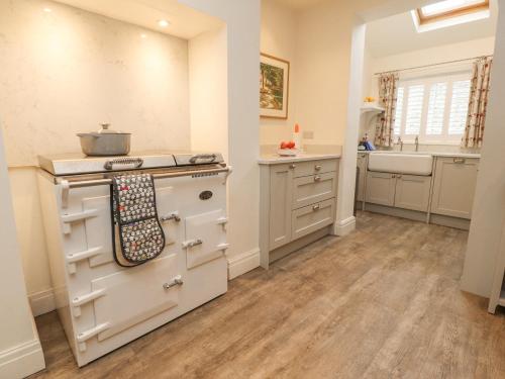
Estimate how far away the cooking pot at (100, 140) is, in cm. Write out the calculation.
Edges: (76, 135), (131, 134)
Real size ≈ 27.8 cm
Size in the image = sqrt((131 - 76)^2 + (135 - 134)^2) = 55 px
Focal length ≈ 270 px
Distance from the camera = focal length * real size / size in the image = 270 * 27.8 / 55 = 136.5 cm
